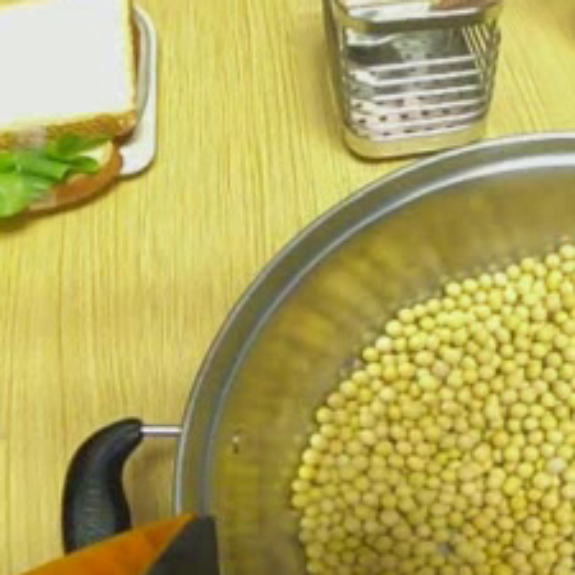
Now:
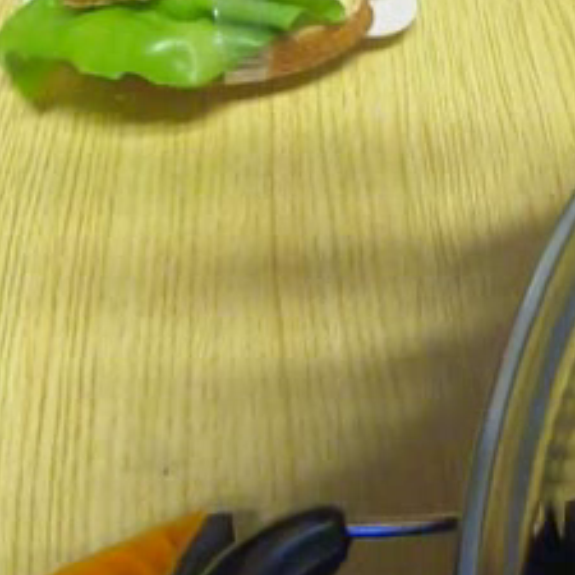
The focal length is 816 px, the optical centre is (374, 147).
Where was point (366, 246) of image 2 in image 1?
[113, 313]
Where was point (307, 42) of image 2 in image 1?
[77, 183]
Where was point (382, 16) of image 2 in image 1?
[129, 159]
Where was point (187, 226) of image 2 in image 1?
[12, 301]
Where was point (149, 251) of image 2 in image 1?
out of view
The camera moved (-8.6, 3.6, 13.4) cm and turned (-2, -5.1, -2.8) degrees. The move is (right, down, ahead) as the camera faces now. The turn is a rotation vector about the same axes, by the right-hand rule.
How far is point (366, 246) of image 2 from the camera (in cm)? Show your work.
Match in image 1: (113, 313)
Lens distortion: too large to triangulate
Estimated depth ≈ 21.8 cm
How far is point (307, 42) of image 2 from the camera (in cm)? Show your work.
Match in image 1: (77, 183)
Lens distortion: too large to triangulate
Estimated depth ≈ 23.7 cm
